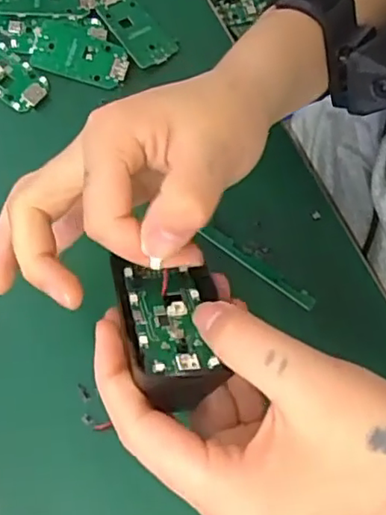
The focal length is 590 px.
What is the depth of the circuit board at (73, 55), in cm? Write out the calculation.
Endpoints: (34, 40), (129, 66)
Physical size ~ 6.5 cm
Size in the image = sqrt((129 - 34)**2 + (66 - 40)**2) = 98 px
Distance from the camera = focal length * physical size / size in the image = 590 * 6.5 / 98 = 39.1 cm
